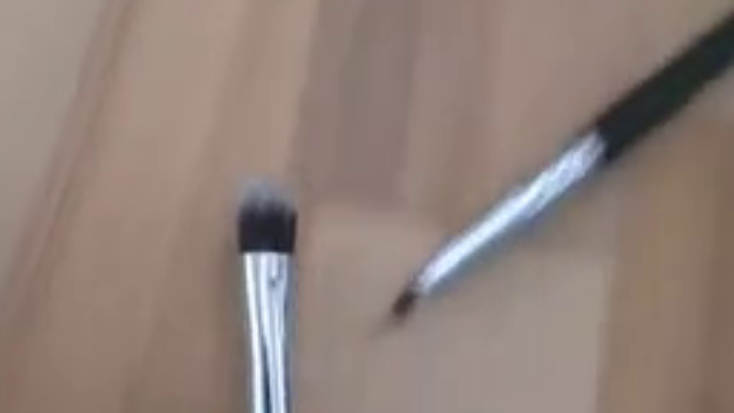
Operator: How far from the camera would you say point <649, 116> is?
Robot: Depth: 13.9 cm.
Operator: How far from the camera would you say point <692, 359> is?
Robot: Depth: 13.0 cm.
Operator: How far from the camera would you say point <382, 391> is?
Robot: Depth: 11.8 cm.
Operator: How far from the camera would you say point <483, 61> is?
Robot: Depth: 13.6 cm.
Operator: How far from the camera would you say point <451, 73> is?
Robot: Depth: 13.4 cm.
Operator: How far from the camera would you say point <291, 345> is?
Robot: Depth: 11.5 cm.
